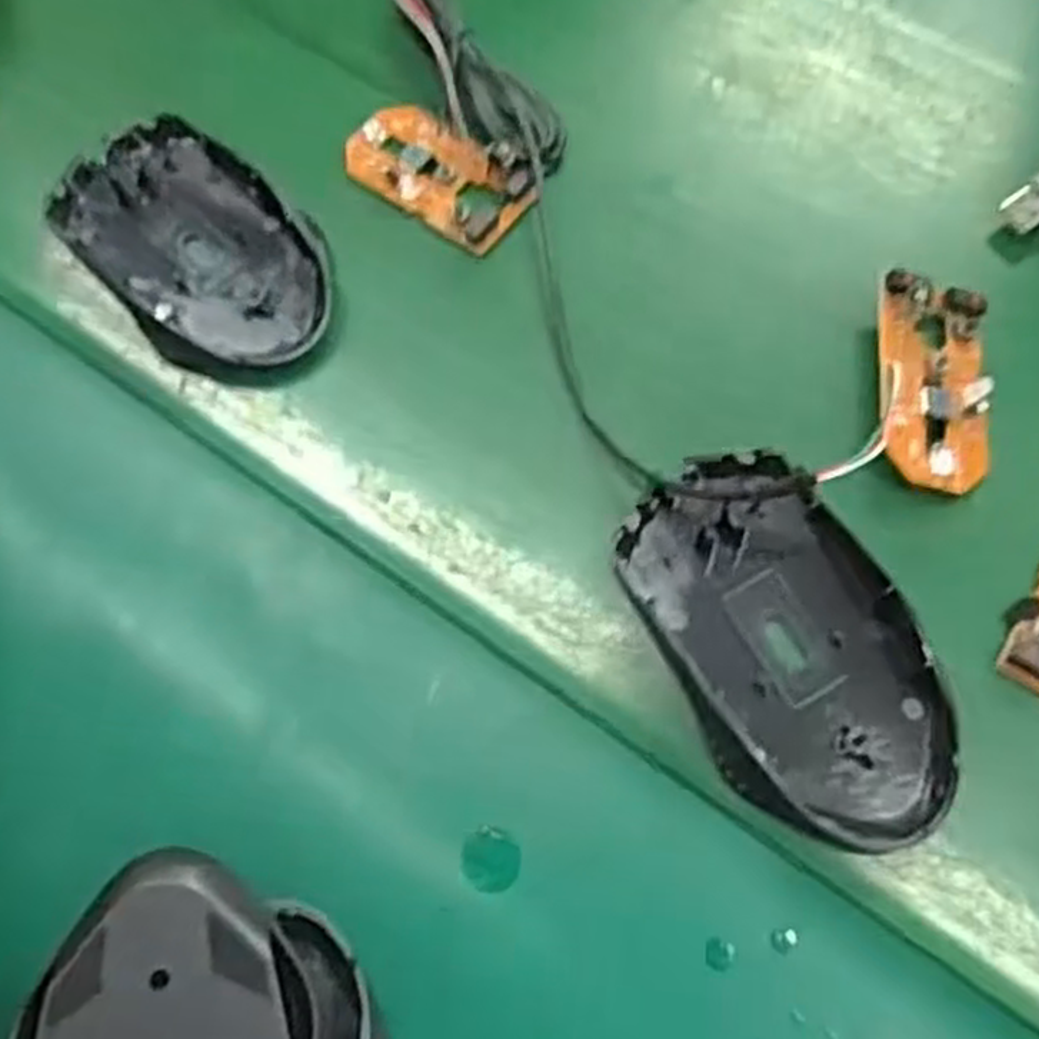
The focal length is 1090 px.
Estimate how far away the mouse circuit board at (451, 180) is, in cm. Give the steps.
Edge pixels: (357, 126), (515, 224)
True size ≈ 6.5 cm
Size in pixels = √((515 − 357)² + (224 − 126)²) = 186 px
Distance from the camera = focal length × true size ÷ size in pixels = 1090 × 6.5 ÷ 186 = 38.1 cm
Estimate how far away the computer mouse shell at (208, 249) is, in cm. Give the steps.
Edge pixels: (108, 142), (306, 366)
True size ≈ 10.1 cm
Size in pixels = √((306 − 108)² + (366 − 142)²) = 299 px
Distance from the camera = focal length × true size ÷ size in pixels = 1090 × 10.1 ÷ 299 = 36.8 cm
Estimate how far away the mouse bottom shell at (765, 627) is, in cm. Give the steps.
Edge pixels: (693, 459), (899, 850)
True size ≈ 12.2 cm
Size in pixels = √((899 − 693)² + (850 − 459)²) = 442 px
Distance from the camera = focal length × true size ÷ size in pixels = 1090 × 12.2 ÷ 442 = 30.1 cm
